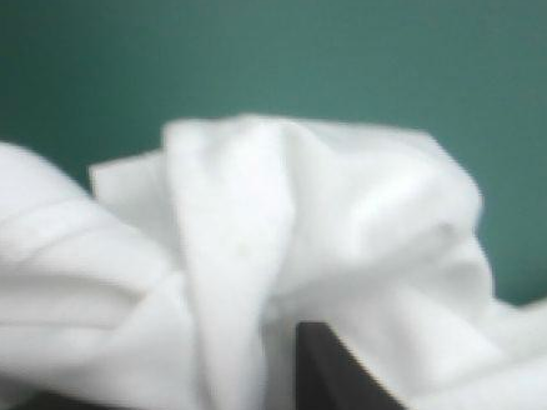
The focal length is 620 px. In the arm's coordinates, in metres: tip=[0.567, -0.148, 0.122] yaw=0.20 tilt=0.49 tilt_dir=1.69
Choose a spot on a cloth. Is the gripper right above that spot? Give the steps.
Cloth: pixel (154, 295)
Going straight down, the gripper lands at: (241, 367)
Error right in the picture ~ -0.016 m
Error up in the picture ~ 0.015 m
Picture right, in the arm's axes = (cos(yaw), sin(yaw)) = (cos(0.20), sin(0.20)) = (0.980, 0.199)
Picture up, in the arm's axes = (-sin(yaw), cos(yaw)) = (-0.199, 0.980)
Move = error right * picture right + error up * picture up = -0.016 * (0.980, 0.199) + 0.015 * (-0.199, 0.980) = (-0.019, 0.012) m
Goal = tip + move = (0.567, -0.148) + (-0.019, 0.012) = (0.548, -0.136) m
Length of the move = sqrt((-0.019)**2 + 0.012**2) = 0.022 m
Lined up (within 0.02 m)? 0.022 >= 0.02, so no
